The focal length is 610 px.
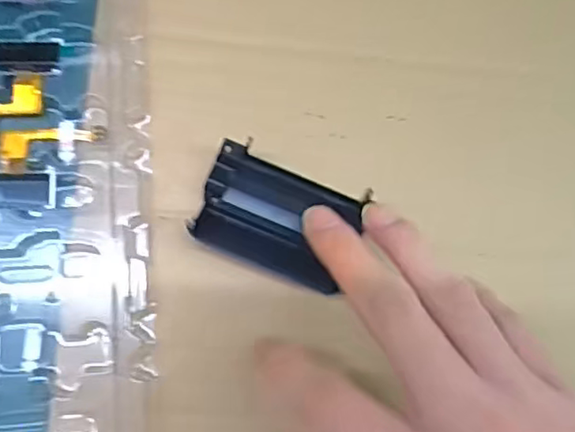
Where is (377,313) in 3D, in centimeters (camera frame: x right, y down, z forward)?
(3.0, 3.3, 20.6)

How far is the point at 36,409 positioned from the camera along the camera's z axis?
249mm

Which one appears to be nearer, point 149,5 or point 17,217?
point 17,217

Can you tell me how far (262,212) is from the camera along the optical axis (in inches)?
10.53

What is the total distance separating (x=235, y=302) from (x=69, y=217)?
0.080 meters

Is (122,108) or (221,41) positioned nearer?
(122,108)

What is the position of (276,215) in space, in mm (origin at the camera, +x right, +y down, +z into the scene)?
(-5, 0, 266)

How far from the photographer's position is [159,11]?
286mm

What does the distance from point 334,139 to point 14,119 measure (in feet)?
0.463

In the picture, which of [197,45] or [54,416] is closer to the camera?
[54,416]

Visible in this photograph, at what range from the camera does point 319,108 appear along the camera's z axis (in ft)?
0.941

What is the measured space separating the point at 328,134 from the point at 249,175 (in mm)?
43

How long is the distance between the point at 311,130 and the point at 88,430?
16.1cm

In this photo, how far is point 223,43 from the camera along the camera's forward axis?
0.956ft

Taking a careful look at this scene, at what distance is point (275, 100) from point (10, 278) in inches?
5.50

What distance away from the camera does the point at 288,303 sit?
26.4 cm

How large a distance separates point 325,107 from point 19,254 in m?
0.150

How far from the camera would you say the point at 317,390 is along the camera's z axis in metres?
0.210

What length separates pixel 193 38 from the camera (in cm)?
28.9

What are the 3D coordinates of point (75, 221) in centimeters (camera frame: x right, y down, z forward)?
(-9.1, 0.3, 26.3)

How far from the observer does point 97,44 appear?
10.84 inches
